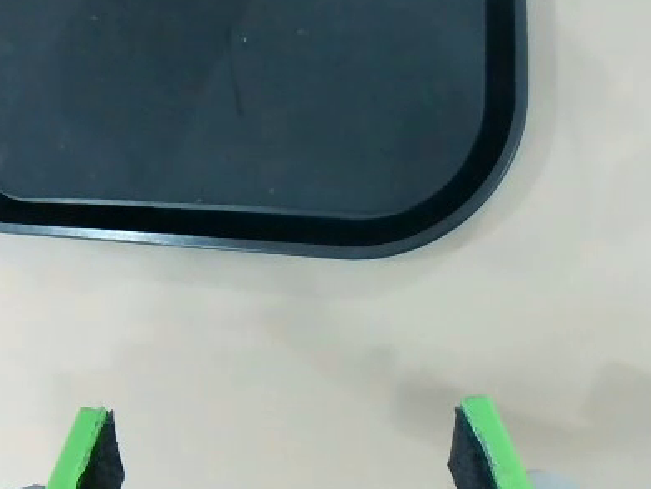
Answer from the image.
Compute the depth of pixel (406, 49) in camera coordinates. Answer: 20.9cm
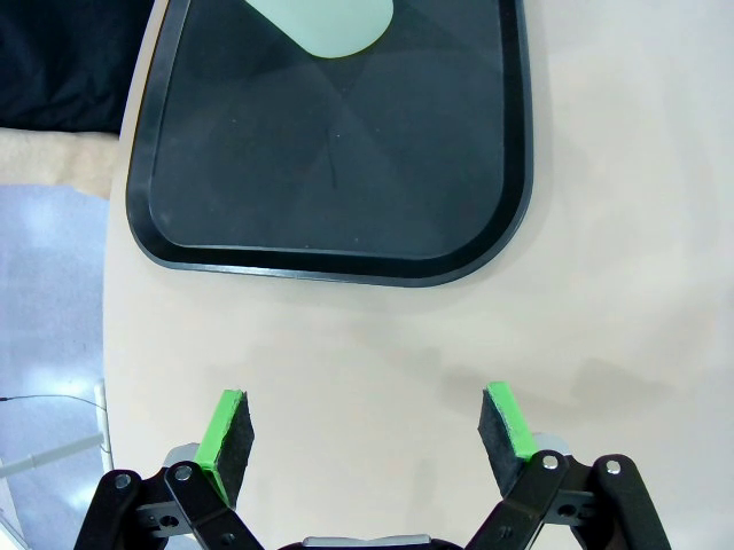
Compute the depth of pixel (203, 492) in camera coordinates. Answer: 8.3cm
